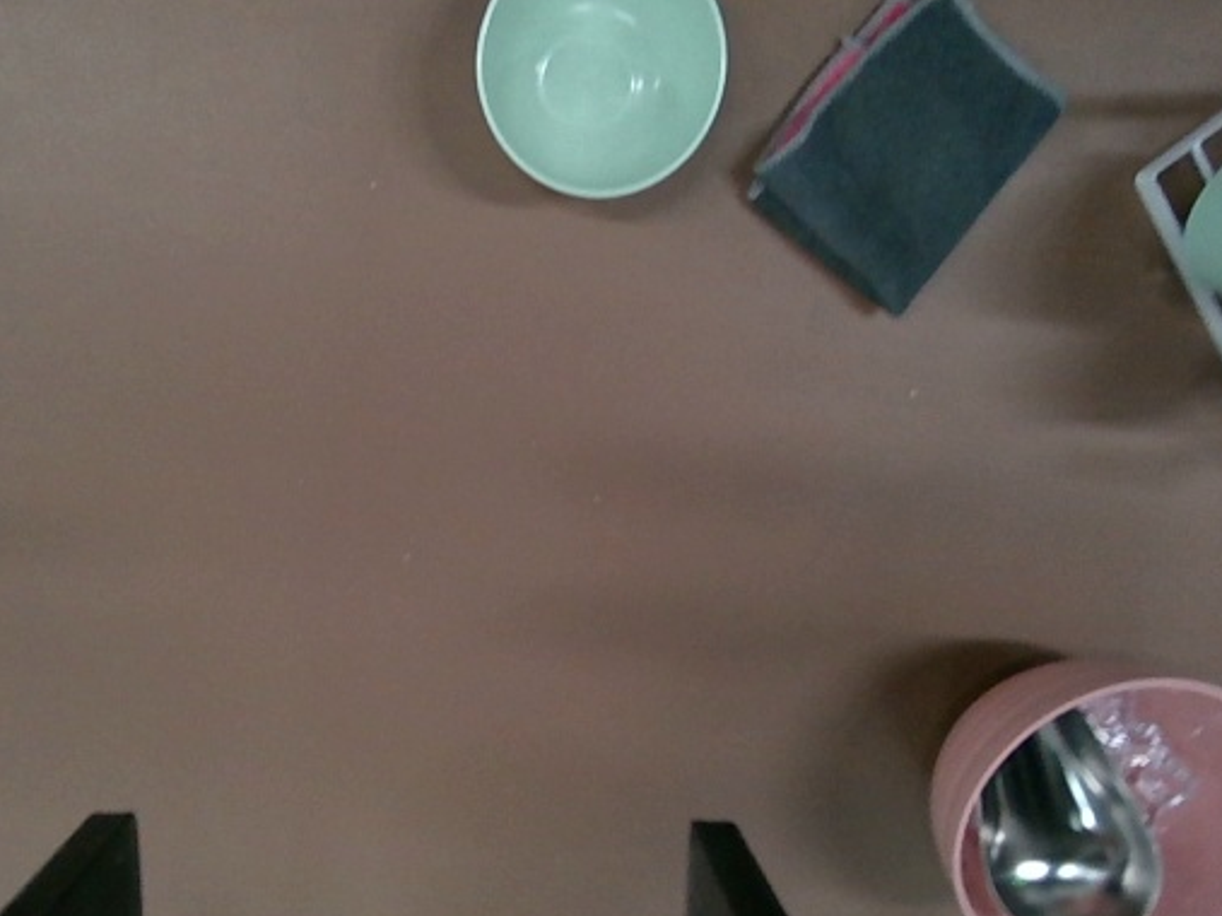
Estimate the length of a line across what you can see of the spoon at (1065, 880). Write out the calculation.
Physical size ≈ 9.3 cm
Edge pixels: (1008, 909), (1151, 838)
Size in pixels = √((1151 - 1008)² + (909 - 838)²) = 160 px
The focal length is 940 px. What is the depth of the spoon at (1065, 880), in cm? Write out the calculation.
Depth = focal length × physical size / size in pixels = 940 × 9.3 / 160 = 54.6 cm
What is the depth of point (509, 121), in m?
0.474
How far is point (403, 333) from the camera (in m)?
0.525
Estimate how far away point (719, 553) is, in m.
0.570
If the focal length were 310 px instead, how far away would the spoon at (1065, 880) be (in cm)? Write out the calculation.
Depth = focal length × physical size / size in pixels = 310 × 9.3 / 160 = 18.0 cm
